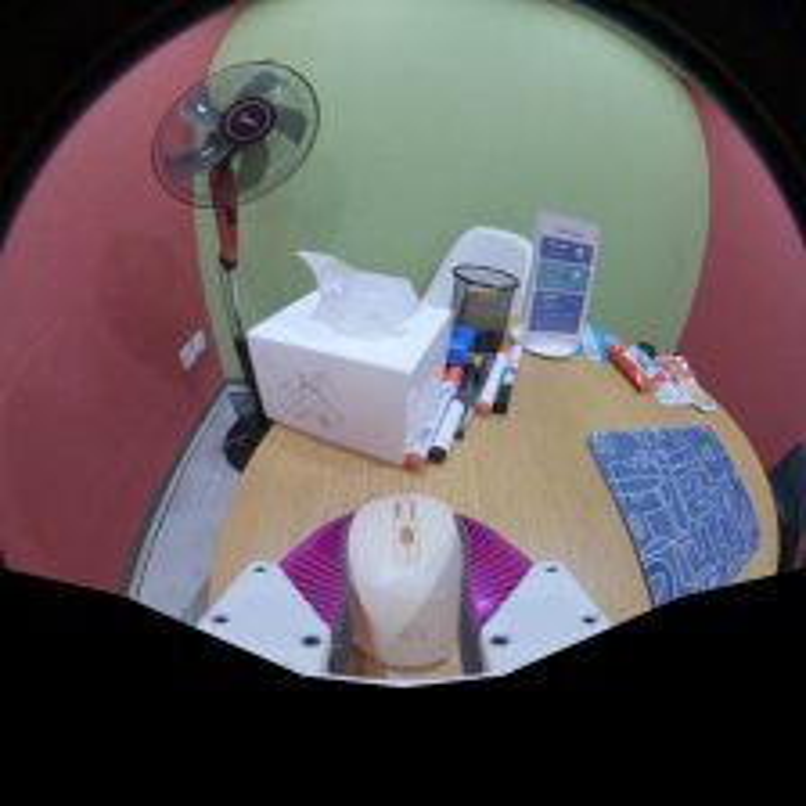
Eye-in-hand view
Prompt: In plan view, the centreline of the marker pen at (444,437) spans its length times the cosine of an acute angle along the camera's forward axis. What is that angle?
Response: Approximately 20°

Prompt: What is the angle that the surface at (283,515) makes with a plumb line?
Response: Approximately 90°

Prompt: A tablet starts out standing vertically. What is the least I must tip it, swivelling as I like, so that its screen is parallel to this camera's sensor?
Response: Approximately 39°

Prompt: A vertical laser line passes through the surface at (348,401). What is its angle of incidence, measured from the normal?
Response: Approximately 89°

